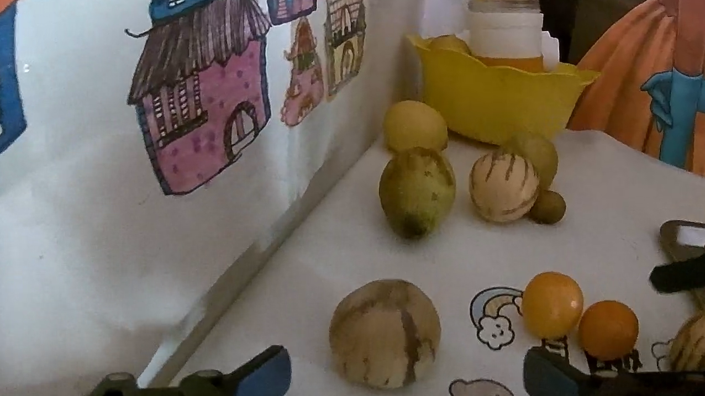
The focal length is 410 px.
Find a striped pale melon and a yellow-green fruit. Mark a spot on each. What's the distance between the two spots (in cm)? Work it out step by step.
Striped pale melon: at (505, 184), depth ~ 27.5 cm
Yellow-green fruit: at (416, 186), depth ~ 25.0 cm
Gap across the image ~ 6.3 cm
Depth gap = 27.5 - 25.0 = 2.5 cm
Straight-line distance = sqrt(gap across the image**2 + depth gap**2) = sqrt(6.3**2 + 2.5**2) = 6.8 cm
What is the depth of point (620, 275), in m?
0.26
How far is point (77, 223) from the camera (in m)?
0.09
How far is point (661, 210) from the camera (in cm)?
36.1
